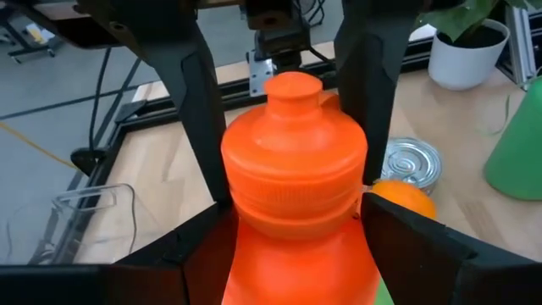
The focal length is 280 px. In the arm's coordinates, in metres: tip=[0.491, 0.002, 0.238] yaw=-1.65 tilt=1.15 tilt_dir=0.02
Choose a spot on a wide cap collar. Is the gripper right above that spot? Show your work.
Wide cap collar: pixel (295, 188)
Spot straight below the gripper: (298, 203)
Offset right in the picture ≈ 0.003 m
Offset up in the picture ≈ -0.019 m, ignoring height (the point only appears above the landing spot because of the viewpoint)
Picture right, in the arm's axes = (cos(yaw), sin(yaw)) = (cos(-1.65), sin(-1.65)) = (-0.079, -0.997)
Picture up, in the arm's axes = (-sin(yaw), cos(yaw)) = (0.997, -0.079)
Move = offset right × picture right + offset up × picture up = 0.003 × (-0.079, -0.997) + (-0.019) × (0.997, -0.079) = (-0.019, -0.001) m
New position = tip + move = (0.491, 0.002) + (-0.019, -0.001) = (0.472, 0.001) m
Length of the move = √((-0.019)² + (-0.001)²) = 0.019 m
Lined up (within 0.02 m)? 0.019 < 0.02, so yes
